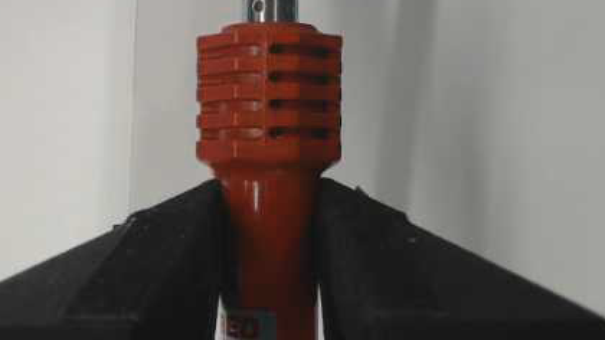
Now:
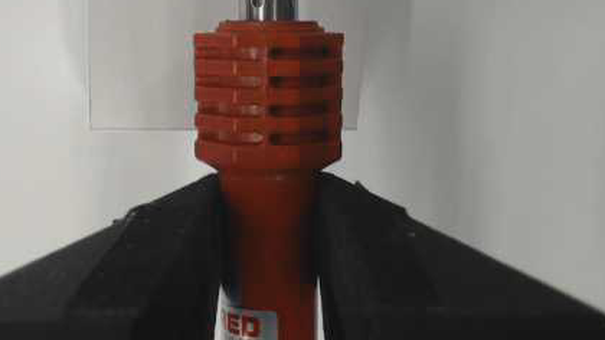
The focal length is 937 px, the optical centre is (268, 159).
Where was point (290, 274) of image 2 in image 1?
moved
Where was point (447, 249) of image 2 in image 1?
on the gripper
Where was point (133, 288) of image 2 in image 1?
on the gripper
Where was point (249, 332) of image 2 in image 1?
moved
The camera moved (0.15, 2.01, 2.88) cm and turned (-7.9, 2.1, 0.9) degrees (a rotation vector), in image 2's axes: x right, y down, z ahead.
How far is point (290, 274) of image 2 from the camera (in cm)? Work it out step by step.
Same point in image 1: it moved, so can't triangulate
Depth ≈ 15.3 cm
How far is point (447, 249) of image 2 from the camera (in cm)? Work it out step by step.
Same point in image 1: it moves with the camera, so can't triangulate
Depth ≈ 10.6 cm
